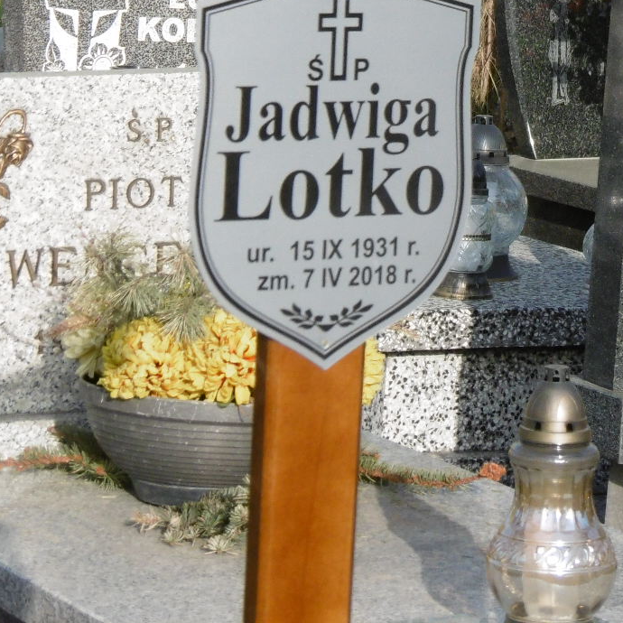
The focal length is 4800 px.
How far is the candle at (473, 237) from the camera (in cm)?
828.9
